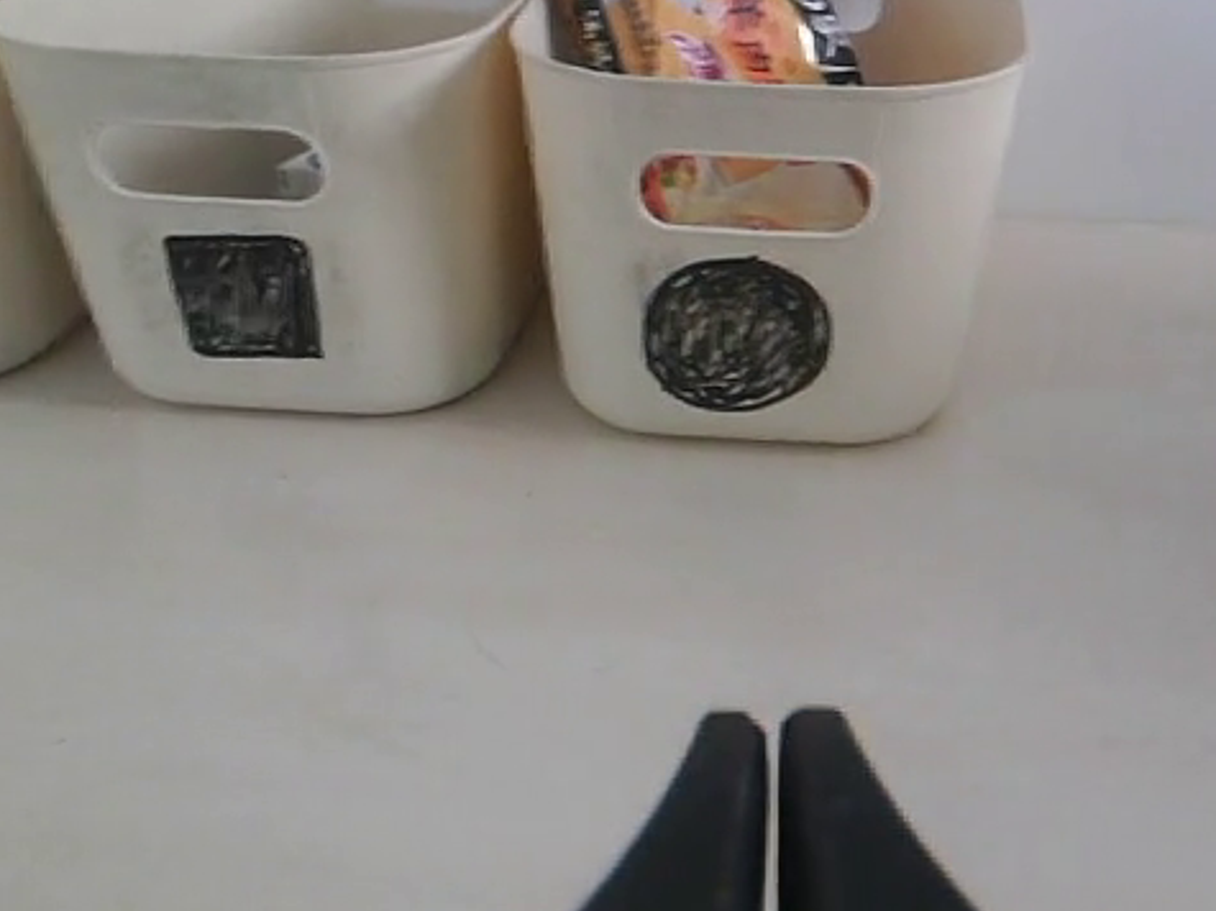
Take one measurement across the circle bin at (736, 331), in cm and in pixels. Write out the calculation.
Physical span ≈ 16.0 cm
Edges: (536, 170), (994, 186)
Apparent span = sqrt((994 - 536)^2 + (186 - 170)^2) = 458 px
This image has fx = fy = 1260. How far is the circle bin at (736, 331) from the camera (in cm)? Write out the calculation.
Distance from the camera = focal length * physical span / apparent span = 1260 * 16.0 / 458 = 44.0 cm
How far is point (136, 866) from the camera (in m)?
0.326
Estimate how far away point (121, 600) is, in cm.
41.1
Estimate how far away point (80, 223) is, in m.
0.457
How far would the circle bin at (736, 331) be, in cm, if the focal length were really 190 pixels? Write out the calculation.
Distance from the camera = focal length * physical span / apparent span = 190 * 16.0 / 458 = 6.6 cm
